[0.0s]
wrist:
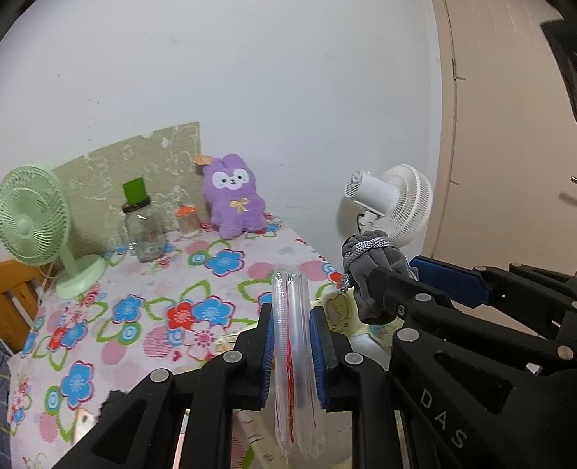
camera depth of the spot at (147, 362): 259 mm
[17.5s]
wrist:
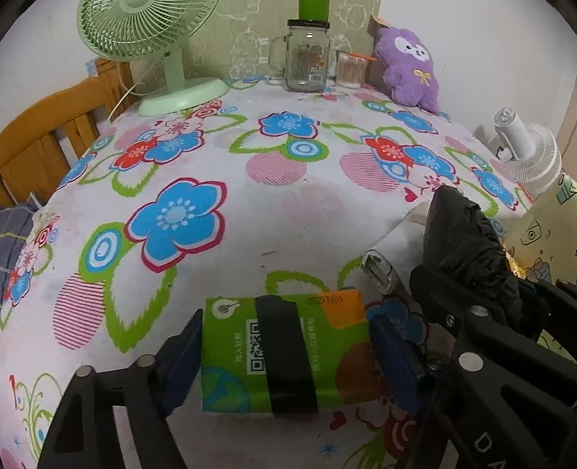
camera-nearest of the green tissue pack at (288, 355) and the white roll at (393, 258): The green tissue pack
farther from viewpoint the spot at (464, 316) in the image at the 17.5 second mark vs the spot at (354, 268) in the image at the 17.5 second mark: The spot at (354, 268) in the image at the 17.5 second mark
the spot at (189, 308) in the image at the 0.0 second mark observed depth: 357 mm
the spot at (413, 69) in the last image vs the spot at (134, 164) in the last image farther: The spot at (413, 69) in the last image
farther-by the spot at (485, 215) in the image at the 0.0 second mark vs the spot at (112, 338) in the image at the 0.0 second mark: 498 mm
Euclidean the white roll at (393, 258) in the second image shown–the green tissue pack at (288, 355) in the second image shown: 75 mm
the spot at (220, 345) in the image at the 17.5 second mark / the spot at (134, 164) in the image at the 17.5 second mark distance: 230 mm
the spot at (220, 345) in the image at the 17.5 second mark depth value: 87 mm
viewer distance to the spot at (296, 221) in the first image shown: 805 mm
